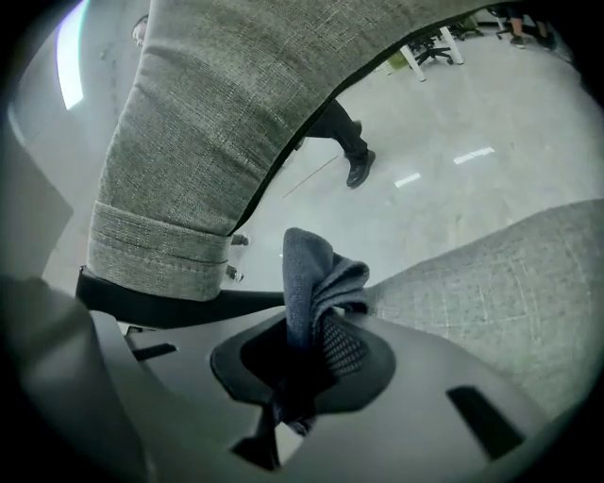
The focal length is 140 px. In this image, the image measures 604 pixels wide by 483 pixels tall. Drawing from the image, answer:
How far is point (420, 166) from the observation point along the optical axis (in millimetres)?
557

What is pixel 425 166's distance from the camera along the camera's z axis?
1.756ft

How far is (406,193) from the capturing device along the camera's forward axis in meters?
0.575

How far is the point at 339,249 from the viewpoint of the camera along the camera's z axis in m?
0.760

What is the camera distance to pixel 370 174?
81.5 centimetres

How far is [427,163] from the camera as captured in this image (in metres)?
0.530

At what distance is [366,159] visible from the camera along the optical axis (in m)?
0.842

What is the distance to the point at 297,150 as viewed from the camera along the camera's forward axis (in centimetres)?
247.3

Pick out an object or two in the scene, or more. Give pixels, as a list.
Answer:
- seat (499, 274)
- cloth (316, 279)
- backrest (216, 123)
